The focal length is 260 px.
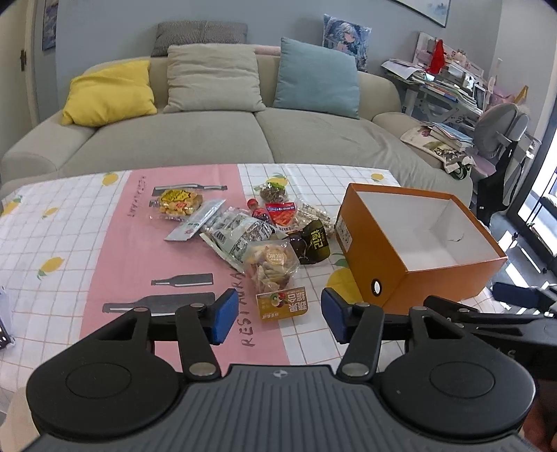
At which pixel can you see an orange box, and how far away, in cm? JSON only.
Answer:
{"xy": [376, 250], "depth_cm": 36.4}

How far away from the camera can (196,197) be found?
48.5cm

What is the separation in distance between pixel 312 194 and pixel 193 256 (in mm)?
325

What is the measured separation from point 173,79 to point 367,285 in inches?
44.72

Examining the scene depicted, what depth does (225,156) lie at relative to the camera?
2.369 feet

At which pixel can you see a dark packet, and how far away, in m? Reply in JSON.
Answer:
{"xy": [315, 242], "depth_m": 0.431}

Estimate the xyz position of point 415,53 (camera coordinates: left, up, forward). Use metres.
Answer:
(-0.962, 1.289, 1.338)

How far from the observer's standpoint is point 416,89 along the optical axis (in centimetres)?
135.1

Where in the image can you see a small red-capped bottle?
(256,210)

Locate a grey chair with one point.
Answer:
(501, 129)

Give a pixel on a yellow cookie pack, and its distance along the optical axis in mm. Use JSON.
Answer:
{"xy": [178, 205], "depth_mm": 451}

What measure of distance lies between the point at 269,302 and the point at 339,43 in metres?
1.514

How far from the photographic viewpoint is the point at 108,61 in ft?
3.199

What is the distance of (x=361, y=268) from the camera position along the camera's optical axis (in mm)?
404

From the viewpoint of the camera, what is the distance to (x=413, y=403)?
4.4cm

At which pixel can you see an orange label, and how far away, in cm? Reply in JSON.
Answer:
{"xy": [282, 304], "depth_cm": 34.4}

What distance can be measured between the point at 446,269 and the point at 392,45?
1739 millimetres

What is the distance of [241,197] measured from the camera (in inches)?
22.29

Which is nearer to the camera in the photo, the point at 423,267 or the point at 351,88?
the point at 423,267

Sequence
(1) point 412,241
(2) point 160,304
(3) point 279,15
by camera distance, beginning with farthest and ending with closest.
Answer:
(3) point 279,15
(1) point 412,241
(2) point 160,304

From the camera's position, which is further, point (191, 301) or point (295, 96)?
point (295, 96)

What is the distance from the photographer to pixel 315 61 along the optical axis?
3.614ft

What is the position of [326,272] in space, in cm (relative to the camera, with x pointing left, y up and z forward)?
(-7.7, -6.7, 43.3)
